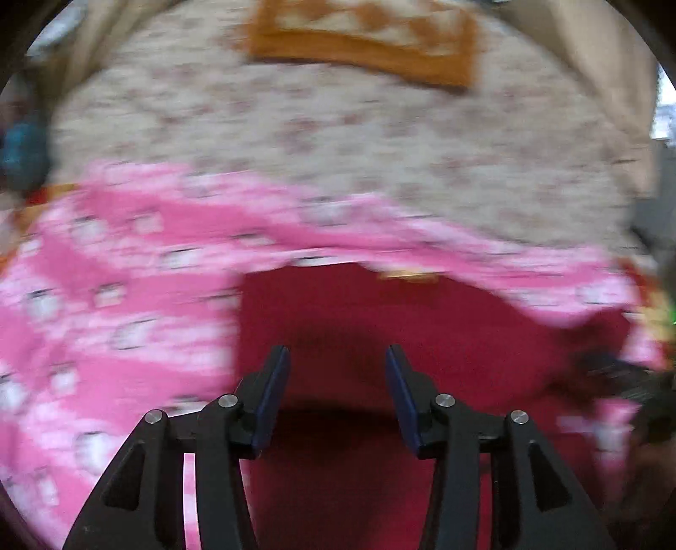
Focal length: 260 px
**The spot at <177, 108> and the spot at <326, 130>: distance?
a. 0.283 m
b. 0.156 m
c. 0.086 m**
a.

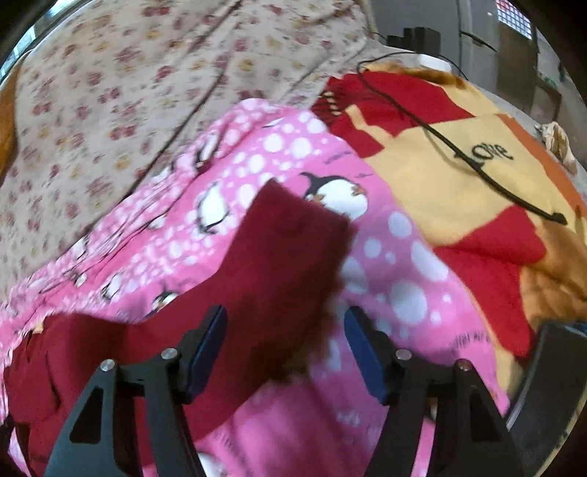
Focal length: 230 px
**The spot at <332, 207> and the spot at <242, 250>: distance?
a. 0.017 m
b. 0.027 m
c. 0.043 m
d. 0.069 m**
d.

